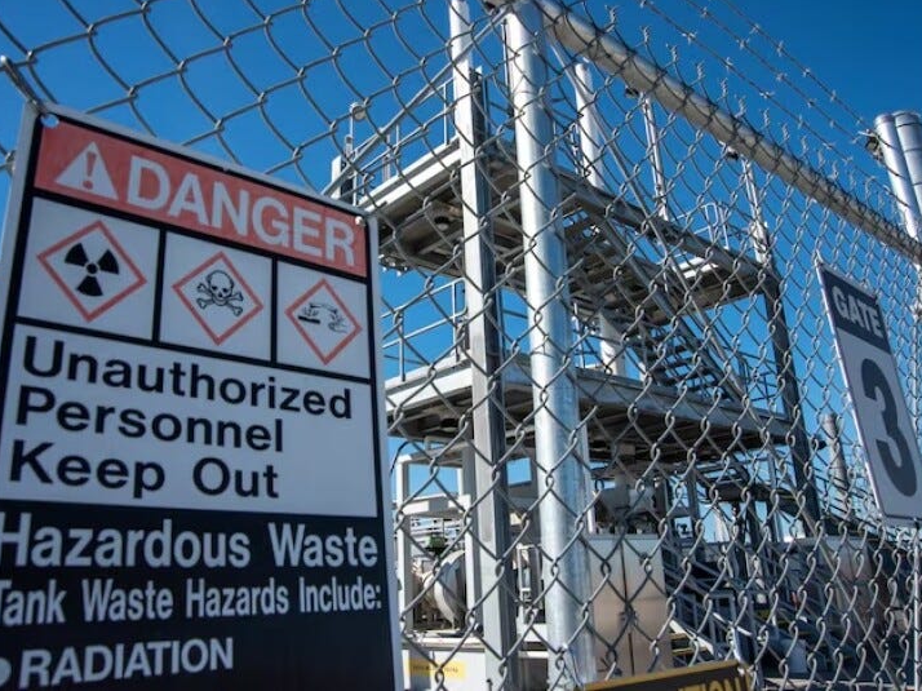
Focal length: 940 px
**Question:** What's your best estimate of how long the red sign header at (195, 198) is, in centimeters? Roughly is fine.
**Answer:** 43 cm

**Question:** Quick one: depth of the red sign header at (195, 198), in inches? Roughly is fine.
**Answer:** 46 in

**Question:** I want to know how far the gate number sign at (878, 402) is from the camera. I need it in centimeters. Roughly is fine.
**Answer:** 219 cm

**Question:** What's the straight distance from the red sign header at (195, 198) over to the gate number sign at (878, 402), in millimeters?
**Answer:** 1694 mm

